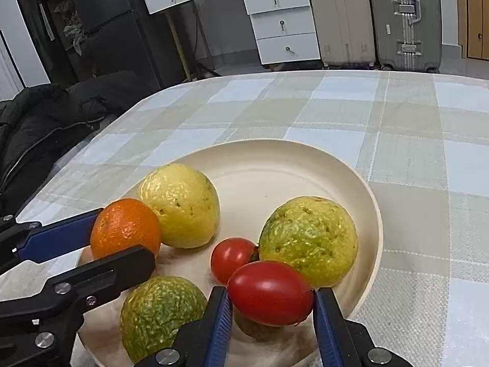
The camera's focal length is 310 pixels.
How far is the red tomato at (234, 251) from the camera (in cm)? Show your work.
Physical size ≈ 2.2 cm
Edge pixels: (213, 272), (247, 240)
Apparent size = √((247 - 213)² + (272 - 240)²) = 47 px
Depth = focal length × physical size / apparent size = 310 × 2.2 / 47 = 14.5 cm
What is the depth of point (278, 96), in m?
0.32
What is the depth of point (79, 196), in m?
0.27
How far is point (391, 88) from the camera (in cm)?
28.9
